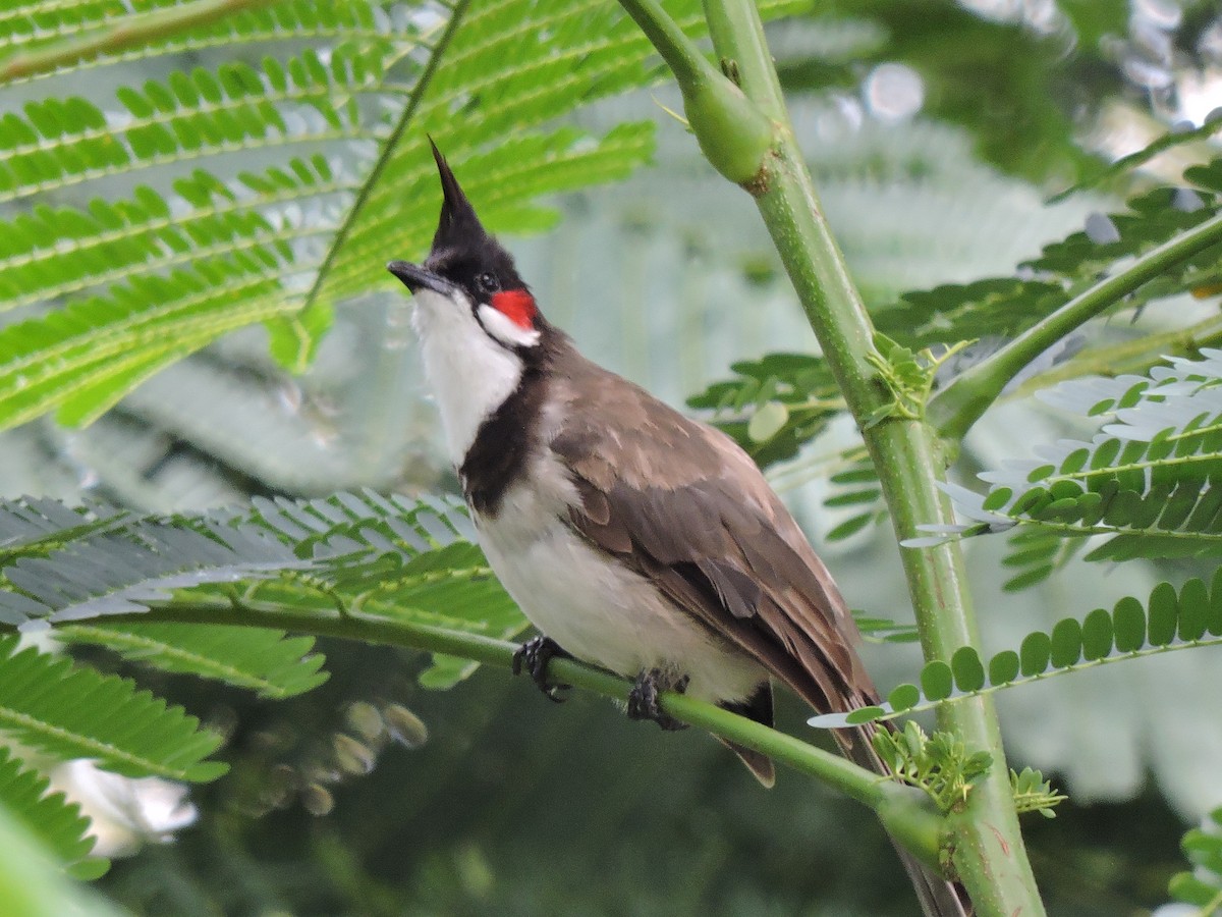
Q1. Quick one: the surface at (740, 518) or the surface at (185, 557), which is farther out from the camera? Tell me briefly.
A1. It's the surface at (740, 518).

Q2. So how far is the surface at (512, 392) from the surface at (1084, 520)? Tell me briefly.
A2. My estimate is 19.9 cm.

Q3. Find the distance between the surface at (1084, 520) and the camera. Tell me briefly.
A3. Roughly 36.9 cm.

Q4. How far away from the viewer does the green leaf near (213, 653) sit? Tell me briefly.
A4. 44.5 cm, roughly.

